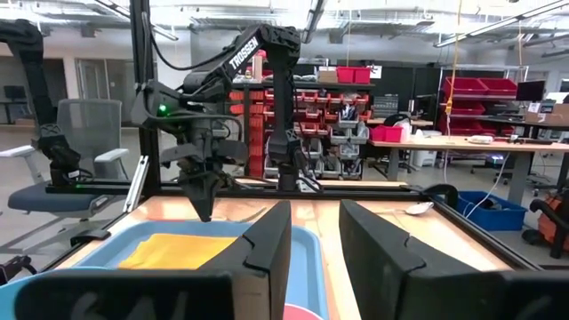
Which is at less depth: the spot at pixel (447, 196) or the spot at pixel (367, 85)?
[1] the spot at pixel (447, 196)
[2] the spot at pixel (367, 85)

1

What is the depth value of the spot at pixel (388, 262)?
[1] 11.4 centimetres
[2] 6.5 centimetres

2

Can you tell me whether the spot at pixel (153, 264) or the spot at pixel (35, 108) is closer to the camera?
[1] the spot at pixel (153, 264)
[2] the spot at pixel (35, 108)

1

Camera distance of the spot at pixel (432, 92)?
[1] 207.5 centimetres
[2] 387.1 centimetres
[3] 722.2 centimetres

2

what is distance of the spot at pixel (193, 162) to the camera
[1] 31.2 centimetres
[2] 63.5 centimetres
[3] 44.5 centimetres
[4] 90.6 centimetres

3

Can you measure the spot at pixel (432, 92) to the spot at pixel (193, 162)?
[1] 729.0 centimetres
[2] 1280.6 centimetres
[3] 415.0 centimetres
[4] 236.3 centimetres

3

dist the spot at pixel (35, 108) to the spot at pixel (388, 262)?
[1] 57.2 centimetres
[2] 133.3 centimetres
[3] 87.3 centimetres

3

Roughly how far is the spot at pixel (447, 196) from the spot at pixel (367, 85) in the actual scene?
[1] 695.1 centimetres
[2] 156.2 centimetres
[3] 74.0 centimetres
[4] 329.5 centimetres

2

